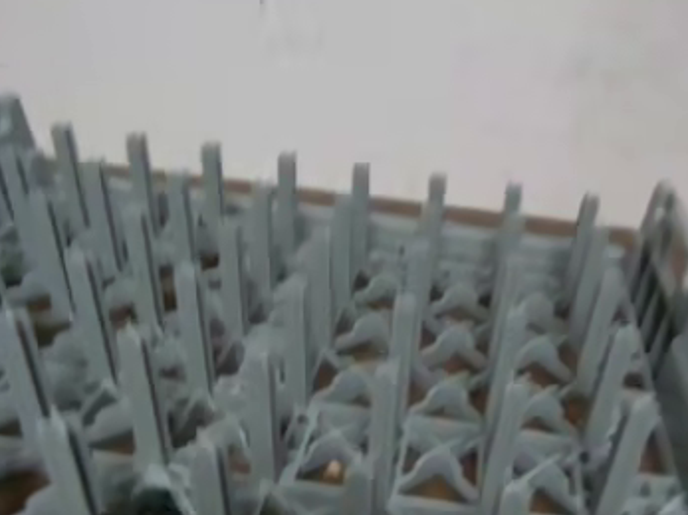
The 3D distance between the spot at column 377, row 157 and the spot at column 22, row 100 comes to 33.4 cm.
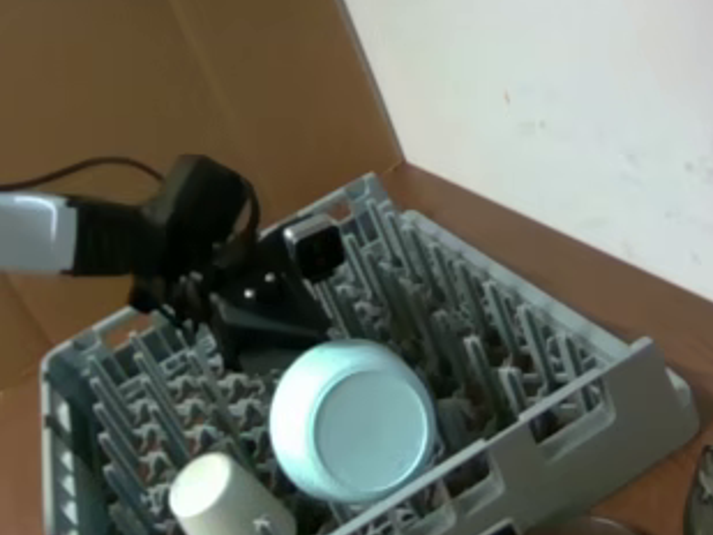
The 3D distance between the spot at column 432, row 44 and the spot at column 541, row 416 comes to 53.5 cm.
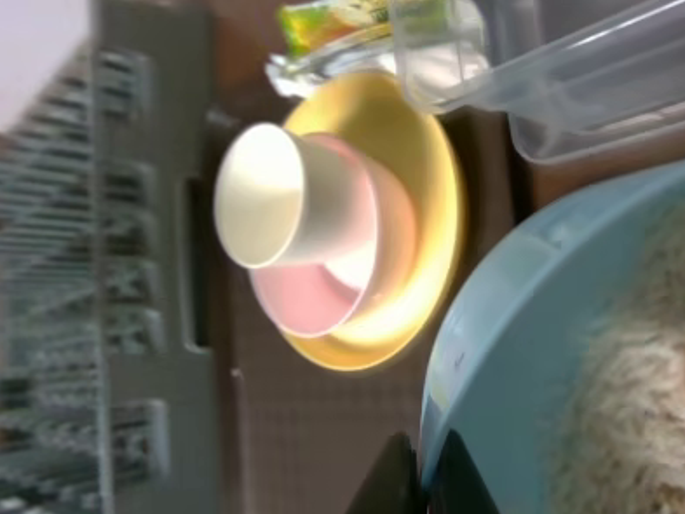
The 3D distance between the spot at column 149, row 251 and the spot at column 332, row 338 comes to 19.1 cm.
